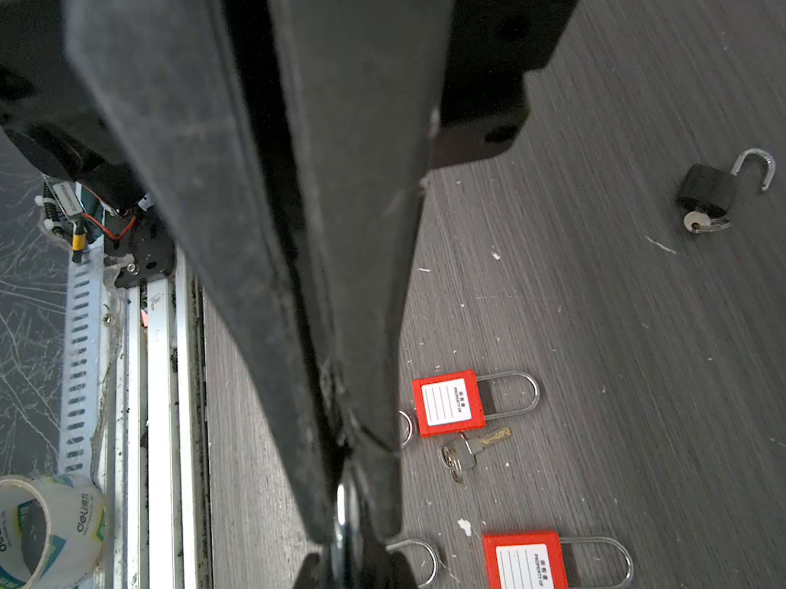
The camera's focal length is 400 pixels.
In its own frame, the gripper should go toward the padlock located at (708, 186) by 0.262 meters to the right and 0.053 meters up.
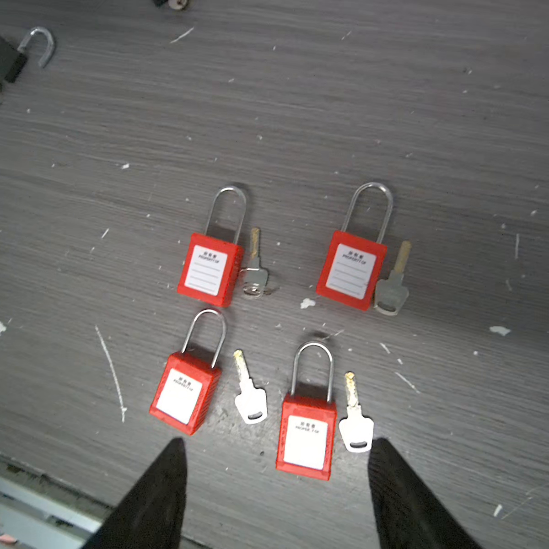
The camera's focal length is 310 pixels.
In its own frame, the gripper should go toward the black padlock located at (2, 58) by 0.251 meters to the left and 0.129 meters up.
